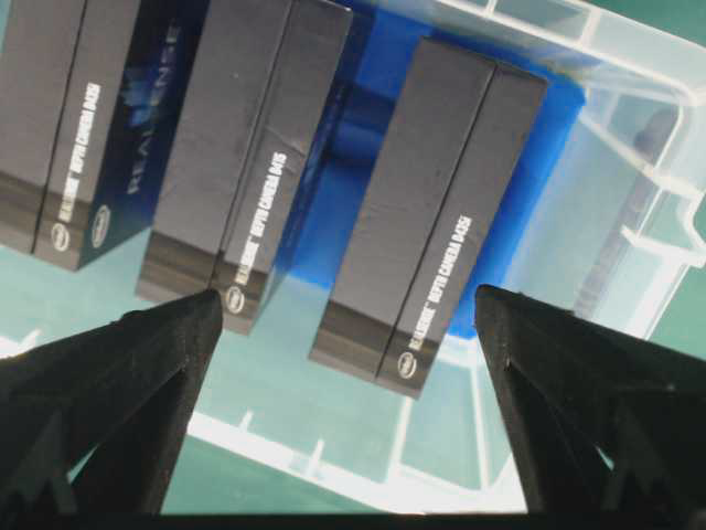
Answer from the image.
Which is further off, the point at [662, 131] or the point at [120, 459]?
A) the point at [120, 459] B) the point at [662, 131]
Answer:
B
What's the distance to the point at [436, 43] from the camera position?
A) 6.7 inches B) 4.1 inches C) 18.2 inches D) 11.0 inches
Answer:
D
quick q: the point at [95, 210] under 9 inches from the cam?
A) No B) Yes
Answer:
A
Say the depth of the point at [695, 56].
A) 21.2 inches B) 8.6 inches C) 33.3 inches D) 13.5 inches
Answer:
B
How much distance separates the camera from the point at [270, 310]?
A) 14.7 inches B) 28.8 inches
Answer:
A
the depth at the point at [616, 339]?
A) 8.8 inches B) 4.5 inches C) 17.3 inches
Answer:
B
